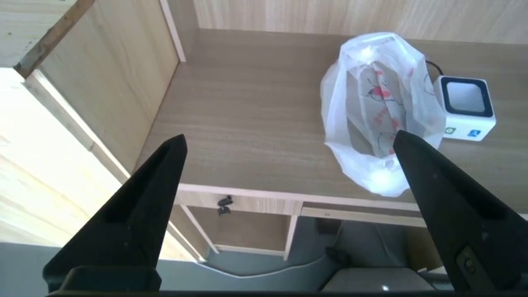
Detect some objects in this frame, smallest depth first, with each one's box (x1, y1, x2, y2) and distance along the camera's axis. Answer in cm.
1. wooden cabinet: [0, 0, 178, 246]; 36.5 cm
2. white cube device: [433, 76, 496, 141]; 51.8 cm
3. white plastic bag: [321, 32, 446, 196]; 61.4 cm
4. wooden cabinet: [0, 0, 528, 261]; 63.9 cm

